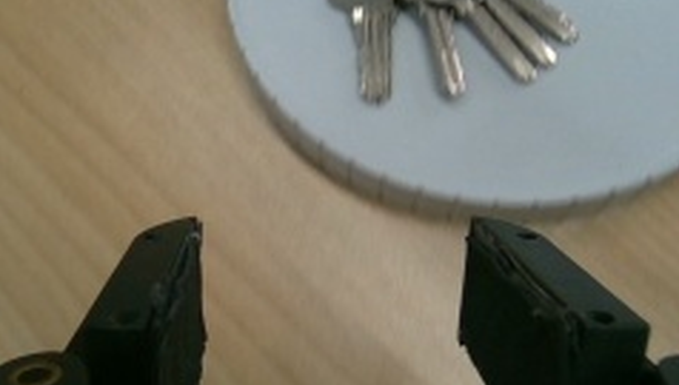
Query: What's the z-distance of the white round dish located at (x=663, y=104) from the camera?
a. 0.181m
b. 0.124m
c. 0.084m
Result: a.
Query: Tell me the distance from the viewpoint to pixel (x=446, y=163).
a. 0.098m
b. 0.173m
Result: b.
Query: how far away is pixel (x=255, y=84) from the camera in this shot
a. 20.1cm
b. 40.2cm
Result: a.
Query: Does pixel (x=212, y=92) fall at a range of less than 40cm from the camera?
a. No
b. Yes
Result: b.
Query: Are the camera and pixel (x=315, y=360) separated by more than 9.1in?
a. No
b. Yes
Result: a.
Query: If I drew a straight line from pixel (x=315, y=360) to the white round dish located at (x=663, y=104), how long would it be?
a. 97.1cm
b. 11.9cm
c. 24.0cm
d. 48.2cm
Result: b.
